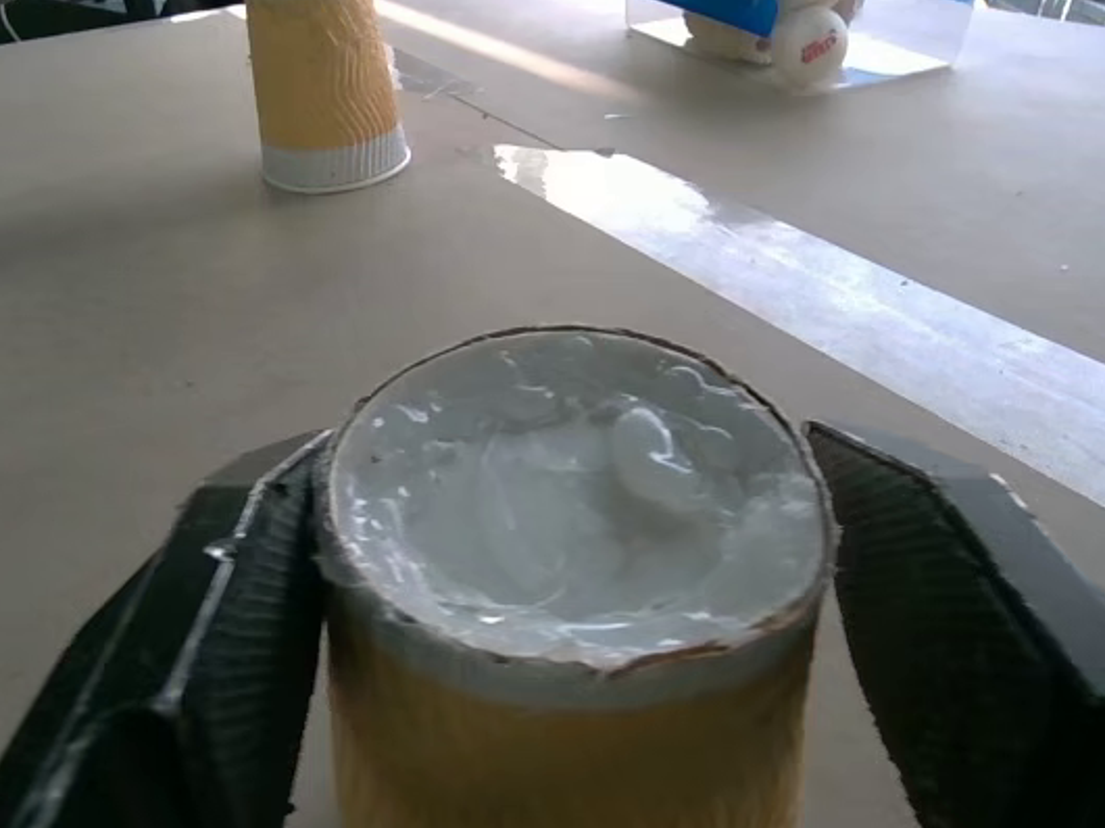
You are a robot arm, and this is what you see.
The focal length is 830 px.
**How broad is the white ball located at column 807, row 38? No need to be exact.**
4 cm

